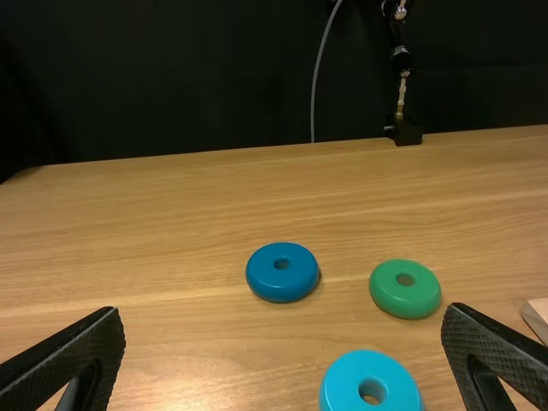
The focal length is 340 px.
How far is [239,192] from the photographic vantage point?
18.44 inches

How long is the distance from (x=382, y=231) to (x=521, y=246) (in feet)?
0.448

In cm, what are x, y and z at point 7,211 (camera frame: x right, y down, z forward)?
(-37.0, 1.1, 45.4)

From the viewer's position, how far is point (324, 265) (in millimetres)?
331

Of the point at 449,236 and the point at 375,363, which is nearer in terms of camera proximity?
the point at 375,363

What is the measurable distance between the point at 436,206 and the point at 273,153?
27.8cm

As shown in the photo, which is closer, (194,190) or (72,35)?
(194,190)

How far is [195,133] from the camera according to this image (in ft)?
2.205

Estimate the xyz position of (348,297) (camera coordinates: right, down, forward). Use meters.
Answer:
(0.063, 0.082, 0.292)

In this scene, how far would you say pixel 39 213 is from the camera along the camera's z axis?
0.445m

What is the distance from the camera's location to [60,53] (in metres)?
0.576

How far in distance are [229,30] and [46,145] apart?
422mm

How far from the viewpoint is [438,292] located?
0.885 feet

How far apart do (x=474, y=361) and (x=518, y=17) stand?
811mm

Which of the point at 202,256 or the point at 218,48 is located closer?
the point at 202,256

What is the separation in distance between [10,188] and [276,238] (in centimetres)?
44.5

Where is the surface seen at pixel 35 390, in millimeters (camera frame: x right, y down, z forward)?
(-41, 32, 56)

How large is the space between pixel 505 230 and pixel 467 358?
0.358m

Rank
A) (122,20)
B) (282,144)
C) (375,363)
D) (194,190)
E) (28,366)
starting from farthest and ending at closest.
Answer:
(282,144), (122,20), (194,190), (375,363), (28,366)

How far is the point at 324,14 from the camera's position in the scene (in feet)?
1.927

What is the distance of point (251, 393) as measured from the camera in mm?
224

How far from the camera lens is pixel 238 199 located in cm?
45.2

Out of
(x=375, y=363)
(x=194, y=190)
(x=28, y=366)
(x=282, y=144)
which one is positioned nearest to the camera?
(x=28, y=366)
